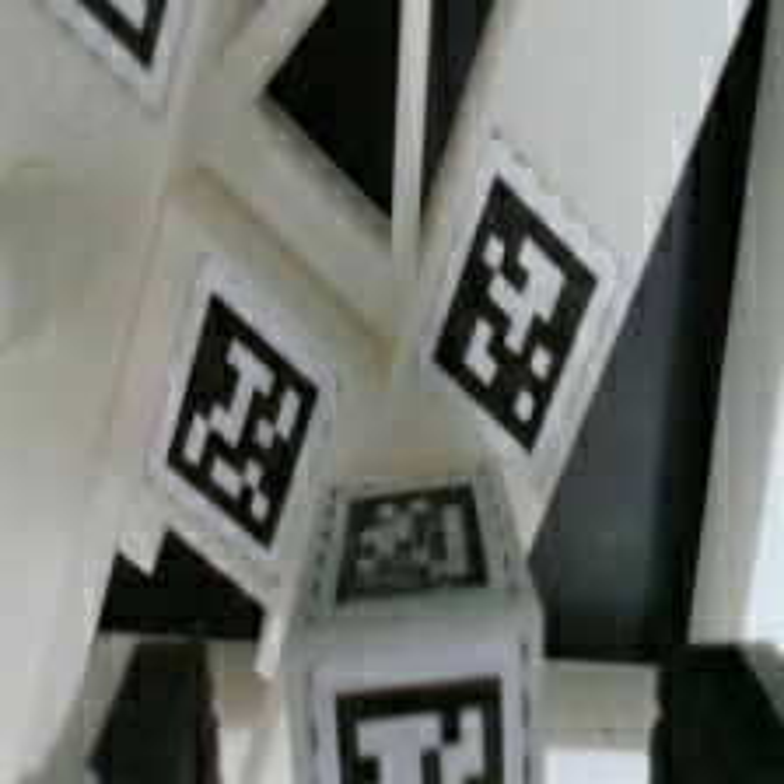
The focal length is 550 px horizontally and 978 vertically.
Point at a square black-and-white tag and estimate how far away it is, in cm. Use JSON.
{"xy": [523, 295], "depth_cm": 9.0}
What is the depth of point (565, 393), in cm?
9.3
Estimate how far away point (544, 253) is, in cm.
8.9
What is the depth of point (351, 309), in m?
0.10
